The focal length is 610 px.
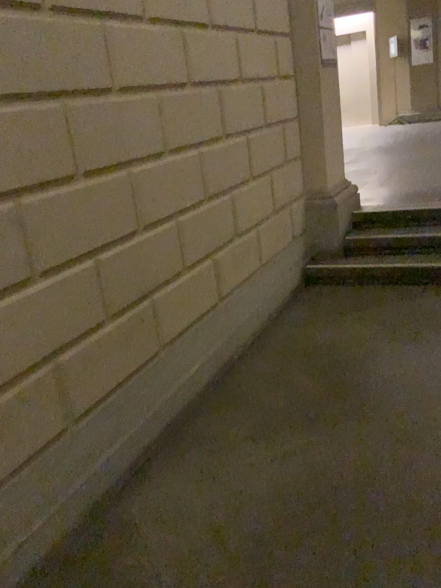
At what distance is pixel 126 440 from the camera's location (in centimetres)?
241

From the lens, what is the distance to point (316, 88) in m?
4.58

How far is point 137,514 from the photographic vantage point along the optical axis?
7.22 feet

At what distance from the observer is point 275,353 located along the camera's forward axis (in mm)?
3429

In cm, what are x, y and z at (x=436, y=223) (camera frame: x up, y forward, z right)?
(53, 465, 165)

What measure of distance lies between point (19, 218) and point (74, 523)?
1.07 meters

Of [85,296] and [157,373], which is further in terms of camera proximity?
[157,373]

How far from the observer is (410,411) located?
2.63 meters

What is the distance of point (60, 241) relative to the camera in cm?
211

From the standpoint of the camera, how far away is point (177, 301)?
9.54ft

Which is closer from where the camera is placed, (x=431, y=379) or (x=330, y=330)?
(x=431, y=379)

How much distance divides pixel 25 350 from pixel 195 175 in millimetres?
1441

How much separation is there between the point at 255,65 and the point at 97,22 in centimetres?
169

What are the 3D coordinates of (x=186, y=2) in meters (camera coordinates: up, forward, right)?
(1.41, 2.94, -0.16)

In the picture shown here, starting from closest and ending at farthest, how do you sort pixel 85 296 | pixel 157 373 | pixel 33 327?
pixel 33 327
pixel 85 296
pixel 157 373

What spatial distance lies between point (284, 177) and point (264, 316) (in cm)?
106

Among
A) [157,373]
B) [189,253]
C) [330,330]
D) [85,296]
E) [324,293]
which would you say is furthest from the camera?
[324,293]

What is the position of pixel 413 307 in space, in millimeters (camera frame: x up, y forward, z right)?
(-84, 3799, 1201)

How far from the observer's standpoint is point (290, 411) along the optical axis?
279cm

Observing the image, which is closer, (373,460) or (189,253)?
(373,460)

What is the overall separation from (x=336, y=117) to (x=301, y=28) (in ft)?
2.32

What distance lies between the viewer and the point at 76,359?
2.19 meters

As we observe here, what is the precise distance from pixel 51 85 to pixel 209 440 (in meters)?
1.55
